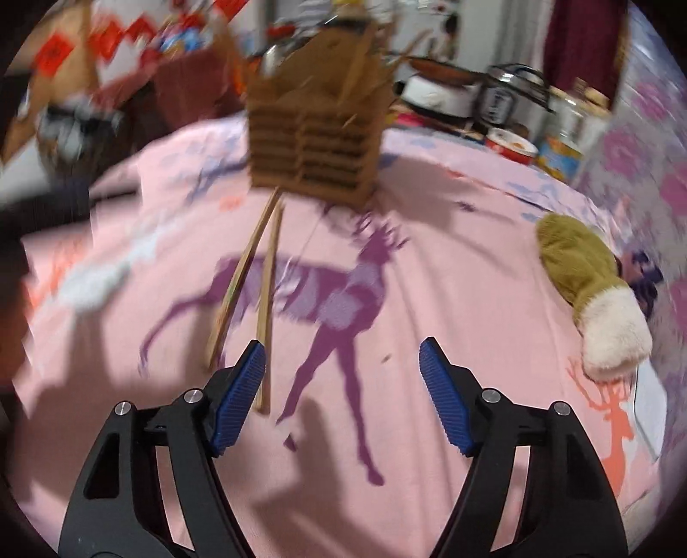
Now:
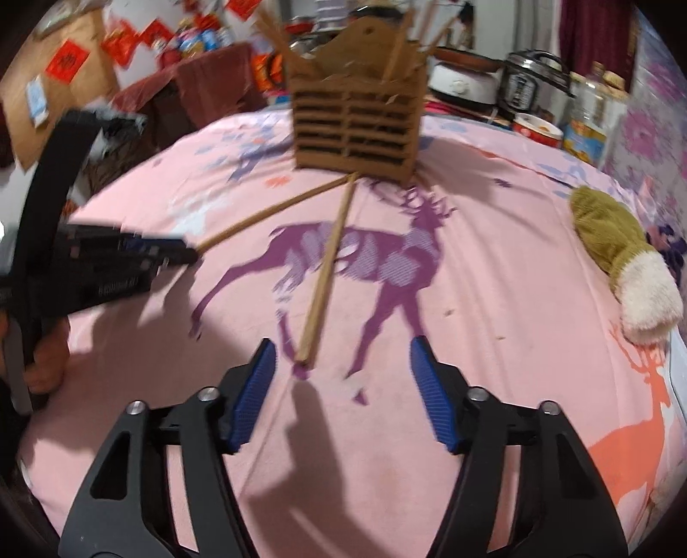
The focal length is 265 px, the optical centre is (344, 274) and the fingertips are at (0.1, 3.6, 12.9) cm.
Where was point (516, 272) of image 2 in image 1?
[467, 311]
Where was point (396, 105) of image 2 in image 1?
[352, 127]
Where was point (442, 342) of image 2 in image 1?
[375, 391]
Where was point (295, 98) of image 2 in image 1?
[251, 116]
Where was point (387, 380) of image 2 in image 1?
[317, 427]
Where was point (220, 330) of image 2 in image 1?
[163, 368]
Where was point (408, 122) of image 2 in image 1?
[363, 146]
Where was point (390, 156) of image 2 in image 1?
[344, 181]
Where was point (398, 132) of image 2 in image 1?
[353, 156]
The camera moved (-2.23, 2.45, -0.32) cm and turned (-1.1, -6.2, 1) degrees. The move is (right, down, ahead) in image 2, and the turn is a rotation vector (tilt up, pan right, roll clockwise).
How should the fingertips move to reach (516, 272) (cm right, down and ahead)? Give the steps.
Match in image 1: (467, 311)
Lens distortion: too large to triangulate
Depth by eye ≈ 17.7 cm
Right of the camera ≈ 13.7 cm
Down from the camera ≈ -0.2 cm
Offset = (right, down, depth) - fingertips = (13.7, -0.2, 17.7) - (0.1, 3.6, 12.9) = (13.6, -3.8, 4.8) cm
Between the fingers? no
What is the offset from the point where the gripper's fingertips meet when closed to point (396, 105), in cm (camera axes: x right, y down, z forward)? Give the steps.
Match in image 1: (352, 127)
Lens distortion: too large to triangulate
Depth by eye ≈ 21.4 cm
Right of the camera ≈ 5.1 cm
Down from the camera ≈ -16.3 cm
Offset = (right, down, depth) - fingertips = (5.1, -16.3, 21.4) - (0.1, 3.6, 12.9) = (5.0, -19.9, 8.5) cm
Between the fingers? no
